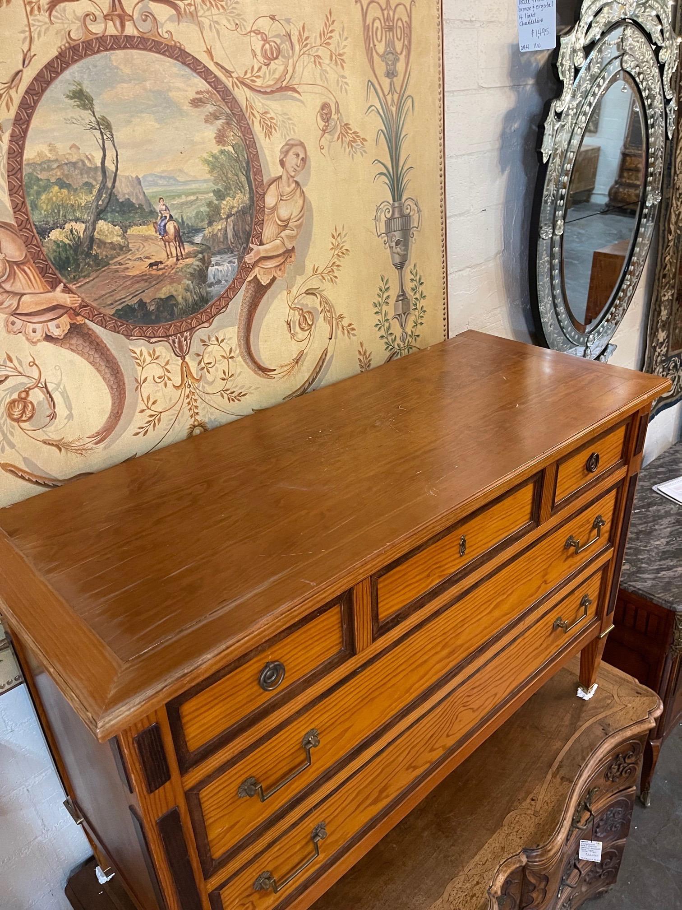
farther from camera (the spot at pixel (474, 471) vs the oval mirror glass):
The oval mirror glass.
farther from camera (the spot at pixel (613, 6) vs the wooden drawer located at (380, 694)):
The spot at pixel (613, 6).
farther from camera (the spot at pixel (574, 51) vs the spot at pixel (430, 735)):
The spot at pixel (574, 51).
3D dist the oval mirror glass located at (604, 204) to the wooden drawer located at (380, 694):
1.65 metres.
